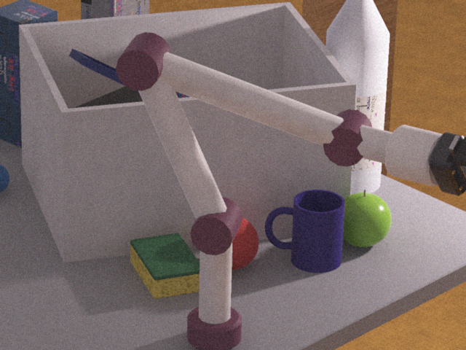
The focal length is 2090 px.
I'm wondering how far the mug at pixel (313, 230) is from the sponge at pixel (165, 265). approx. 0.20 meters
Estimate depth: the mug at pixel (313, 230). approx. 2.75 meters
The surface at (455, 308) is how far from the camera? approx. 4.26 meters
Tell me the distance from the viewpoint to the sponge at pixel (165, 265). approx. 2.72 meters
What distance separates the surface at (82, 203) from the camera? approx. 2.76 meters
